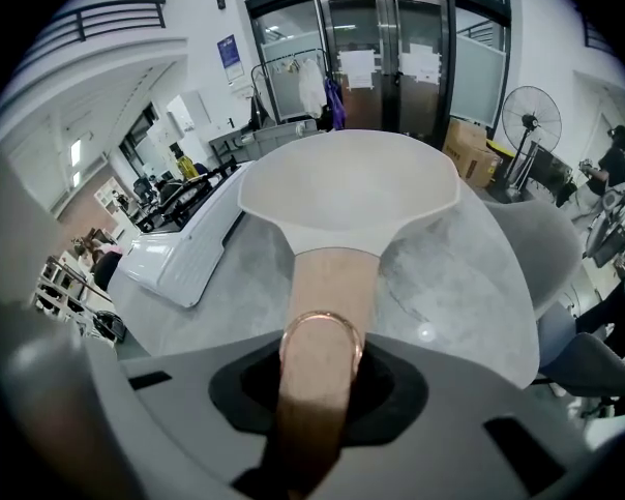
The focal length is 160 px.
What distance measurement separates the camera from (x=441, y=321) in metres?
0.14

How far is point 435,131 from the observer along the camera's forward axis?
1646 millimetres

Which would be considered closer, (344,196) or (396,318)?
(396,318)

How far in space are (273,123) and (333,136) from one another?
2.43 m

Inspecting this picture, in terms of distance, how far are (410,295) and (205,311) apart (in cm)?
29.4

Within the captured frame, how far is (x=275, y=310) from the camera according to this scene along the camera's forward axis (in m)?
0.19

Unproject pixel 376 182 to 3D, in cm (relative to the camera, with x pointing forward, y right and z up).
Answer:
(22.6, 9.9, 10.7)

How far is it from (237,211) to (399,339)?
1.122 feet

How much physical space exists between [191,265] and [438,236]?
396 millimetres

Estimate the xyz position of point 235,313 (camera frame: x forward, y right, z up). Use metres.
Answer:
(0.200, -0.109, -0.088)

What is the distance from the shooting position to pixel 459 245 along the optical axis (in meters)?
0.20

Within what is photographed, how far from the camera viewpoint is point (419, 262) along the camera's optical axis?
197 mm

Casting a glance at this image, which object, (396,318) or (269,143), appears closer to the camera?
(396,318)

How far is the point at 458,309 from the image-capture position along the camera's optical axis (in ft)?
0.47

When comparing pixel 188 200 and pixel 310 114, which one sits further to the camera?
pixel 310 114

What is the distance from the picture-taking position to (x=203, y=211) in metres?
0.23

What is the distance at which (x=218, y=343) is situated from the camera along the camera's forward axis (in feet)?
0.58

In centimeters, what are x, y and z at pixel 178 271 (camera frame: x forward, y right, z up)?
(18.6, -19.1, -3.0)

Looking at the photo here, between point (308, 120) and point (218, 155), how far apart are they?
1.71 m

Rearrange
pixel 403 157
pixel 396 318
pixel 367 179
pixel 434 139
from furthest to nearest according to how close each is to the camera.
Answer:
pixel 434 139 → pixel 367 179 → pixel 403 157 → pixel 396 318

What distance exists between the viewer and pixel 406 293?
17.5cm

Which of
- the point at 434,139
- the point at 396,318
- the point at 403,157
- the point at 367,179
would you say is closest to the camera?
the point at 396,318

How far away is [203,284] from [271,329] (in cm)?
14.4
